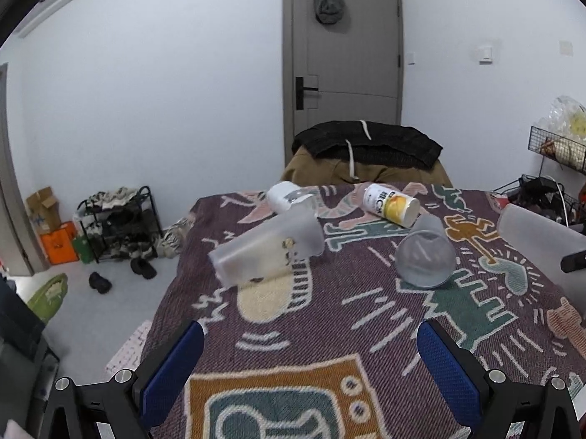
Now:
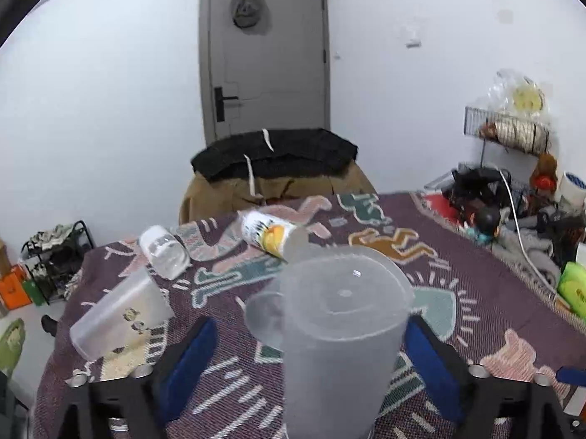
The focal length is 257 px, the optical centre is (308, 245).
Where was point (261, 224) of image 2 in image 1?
[384, 194]
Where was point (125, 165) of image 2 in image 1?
[200, 139]
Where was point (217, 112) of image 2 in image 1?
[297, 101]
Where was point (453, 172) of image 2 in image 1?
[519, 180]
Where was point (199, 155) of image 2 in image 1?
[303, 132]
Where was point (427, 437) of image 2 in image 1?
[521, 353]
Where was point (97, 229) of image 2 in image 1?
[162, 197]
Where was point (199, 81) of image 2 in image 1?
[282, 69]
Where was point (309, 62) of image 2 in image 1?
[385, 65]
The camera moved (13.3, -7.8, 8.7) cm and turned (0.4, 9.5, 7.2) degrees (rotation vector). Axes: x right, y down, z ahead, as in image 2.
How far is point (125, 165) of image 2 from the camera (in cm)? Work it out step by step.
Same point in image 1: (200, 139)
Lens distortion: too large to triangulate
Estimated depth ≈ 129.3 cm
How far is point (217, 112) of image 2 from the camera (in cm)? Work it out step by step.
Same point in image 1: (297, 101)
Lens distortion: too large to triangulate
Estimated depth ≈ 140.0 cm
